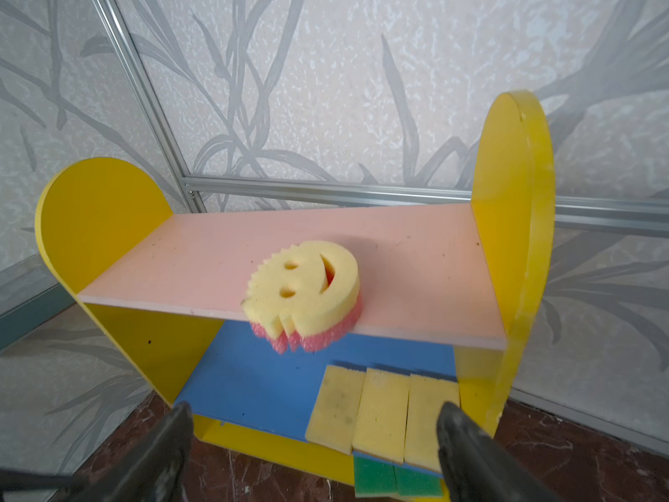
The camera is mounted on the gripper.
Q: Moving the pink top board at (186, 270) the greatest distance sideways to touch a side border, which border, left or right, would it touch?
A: Right
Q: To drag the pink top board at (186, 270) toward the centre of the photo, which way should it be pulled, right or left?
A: Right
